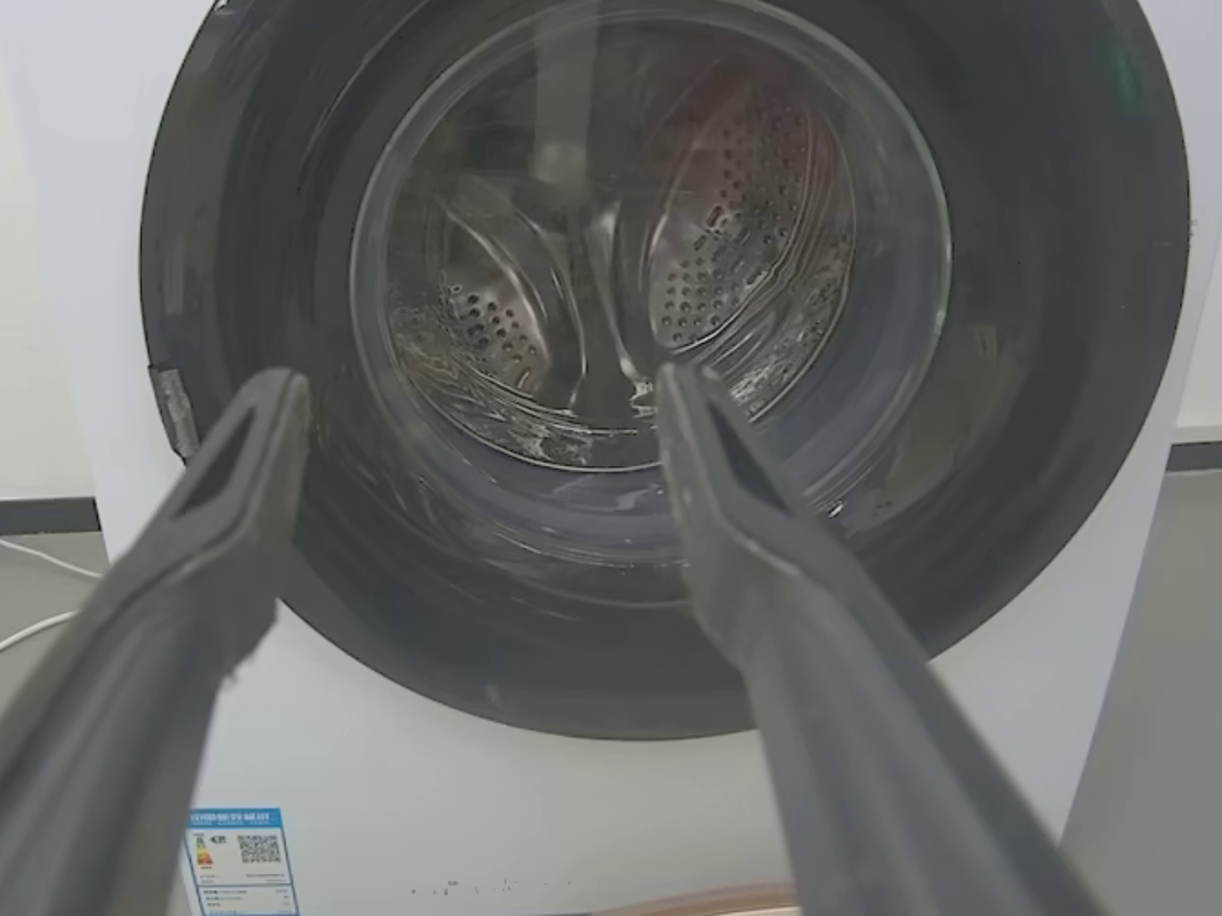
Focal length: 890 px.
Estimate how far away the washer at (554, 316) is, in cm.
43.4
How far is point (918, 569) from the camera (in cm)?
46.8
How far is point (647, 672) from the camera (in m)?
0.497
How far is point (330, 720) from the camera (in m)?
0.552
